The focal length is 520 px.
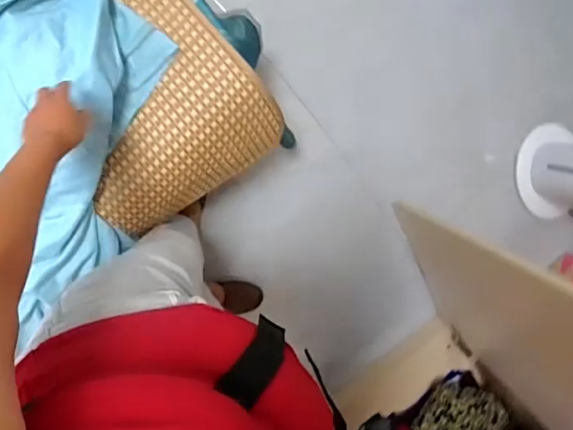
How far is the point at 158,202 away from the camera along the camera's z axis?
875 millimetres

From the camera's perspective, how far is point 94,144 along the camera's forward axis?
2.425ft

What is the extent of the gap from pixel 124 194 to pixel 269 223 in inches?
23.09

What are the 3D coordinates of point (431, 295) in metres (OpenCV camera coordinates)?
(0.414, 0.216, 1.394)

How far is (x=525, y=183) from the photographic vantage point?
1.370m

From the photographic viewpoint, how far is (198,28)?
792mm

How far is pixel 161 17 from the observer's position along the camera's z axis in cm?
78.7

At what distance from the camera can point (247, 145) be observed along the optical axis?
0.898 meters

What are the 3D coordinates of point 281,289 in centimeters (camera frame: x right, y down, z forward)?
(-1.2, 19.8, 138.5)

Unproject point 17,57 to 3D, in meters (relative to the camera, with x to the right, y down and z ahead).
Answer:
(-0.380, -0.236, 0.650)

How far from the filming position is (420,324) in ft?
4.667

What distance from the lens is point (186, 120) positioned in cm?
81.2

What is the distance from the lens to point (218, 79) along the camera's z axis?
0.809 meters
